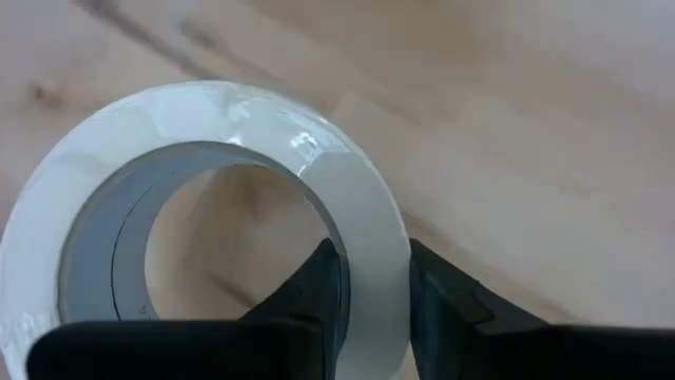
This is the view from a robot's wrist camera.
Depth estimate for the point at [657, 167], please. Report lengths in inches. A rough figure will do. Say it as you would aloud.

Five inches

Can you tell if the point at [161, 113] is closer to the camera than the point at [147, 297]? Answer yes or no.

Yes

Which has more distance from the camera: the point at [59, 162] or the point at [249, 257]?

The point at [249, 257]

